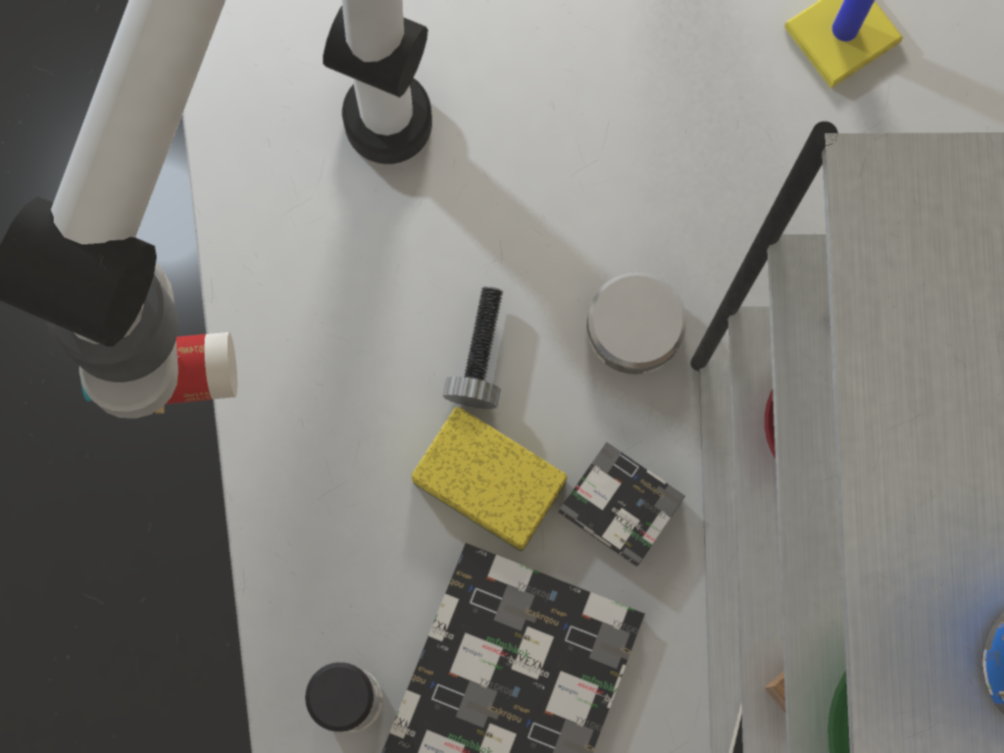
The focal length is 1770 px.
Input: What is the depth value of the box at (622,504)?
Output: roughly 150 cm
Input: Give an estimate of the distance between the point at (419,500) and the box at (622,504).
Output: roughly 17 cm
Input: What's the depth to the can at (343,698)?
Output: roughly 136 cm
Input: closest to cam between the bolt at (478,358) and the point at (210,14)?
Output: the point at (210,14)
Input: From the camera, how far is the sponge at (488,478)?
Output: roughly 150 cm
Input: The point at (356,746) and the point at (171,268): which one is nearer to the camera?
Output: the point at (356,746)
